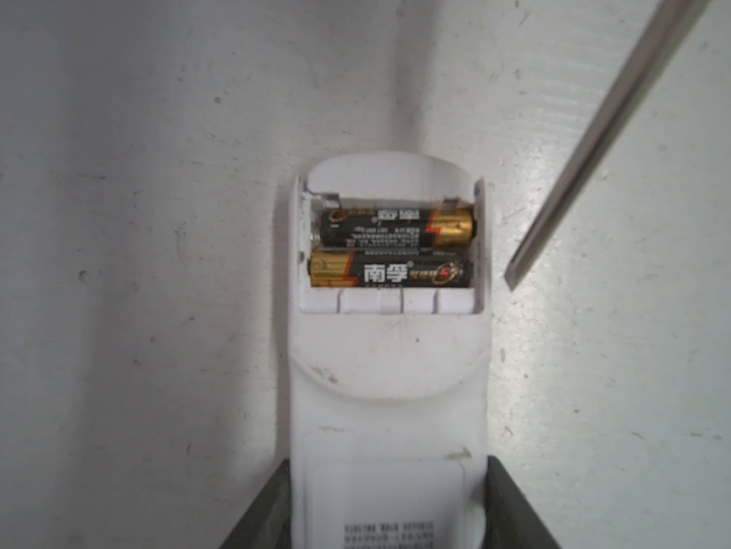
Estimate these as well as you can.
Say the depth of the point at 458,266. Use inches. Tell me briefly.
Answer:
Roughly 3.3 inches.
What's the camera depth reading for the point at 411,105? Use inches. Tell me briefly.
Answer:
Estimated at 4.1 inches.
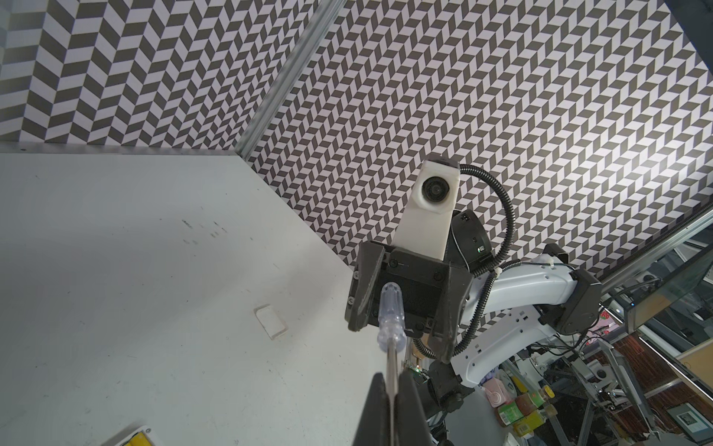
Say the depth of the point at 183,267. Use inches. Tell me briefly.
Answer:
Roughly 15.5 inches.
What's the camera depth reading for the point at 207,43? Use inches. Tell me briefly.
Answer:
Estimated at 18.4 inches.
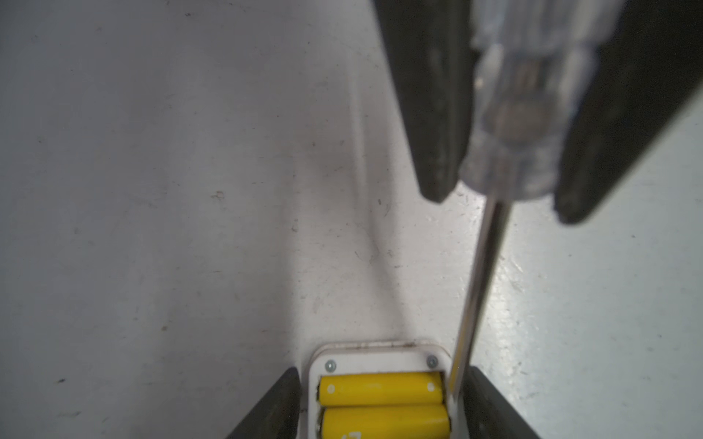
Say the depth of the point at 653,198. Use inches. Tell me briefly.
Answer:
Roughly 4.2 inches.
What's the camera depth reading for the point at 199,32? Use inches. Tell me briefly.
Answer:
Estimated at 4.8 inches.
